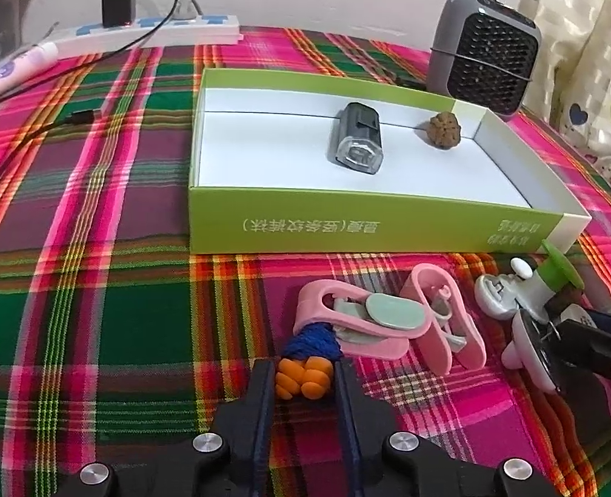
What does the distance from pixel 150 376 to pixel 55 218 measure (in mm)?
106

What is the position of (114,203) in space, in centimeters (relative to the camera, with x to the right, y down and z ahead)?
(-9.9, -2.5, 17.5)

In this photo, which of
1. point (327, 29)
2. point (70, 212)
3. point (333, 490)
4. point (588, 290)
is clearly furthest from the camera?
point (327, 29)

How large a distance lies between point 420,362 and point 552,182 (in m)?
0.18

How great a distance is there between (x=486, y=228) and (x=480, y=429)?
0.10m

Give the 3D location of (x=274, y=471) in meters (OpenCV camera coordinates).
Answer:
(-0.010, 0.071, 0.104)

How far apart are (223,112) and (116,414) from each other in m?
0.21

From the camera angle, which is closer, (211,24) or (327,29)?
(211,24)

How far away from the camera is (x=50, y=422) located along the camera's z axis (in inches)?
3.83

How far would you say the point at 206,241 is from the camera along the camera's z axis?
152mm

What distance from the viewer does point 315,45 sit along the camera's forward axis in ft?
1.48

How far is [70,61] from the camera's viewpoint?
12.90 inches

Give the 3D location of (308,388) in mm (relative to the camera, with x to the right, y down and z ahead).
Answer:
(1, 44, 112)

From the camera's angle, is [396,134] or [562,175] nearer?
[396,134]

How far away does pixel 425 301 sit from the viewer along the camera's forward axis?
0.14 meters

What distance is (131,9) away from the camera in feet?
1.15

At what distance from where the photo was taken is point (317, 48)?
44.1 centimetres

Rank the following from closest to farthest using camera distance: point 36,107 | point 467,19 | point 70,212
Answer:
point 70,212 < point 36,107 < point 467,19

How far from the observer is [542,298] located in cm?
15.7

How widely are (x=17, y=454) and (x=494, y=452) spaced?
17.8 centimetres

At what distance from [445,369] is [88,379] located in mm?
133

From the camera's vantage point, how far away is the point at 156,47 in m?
0.37

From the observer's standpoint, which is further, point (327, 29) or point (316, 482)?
point (327, 29)
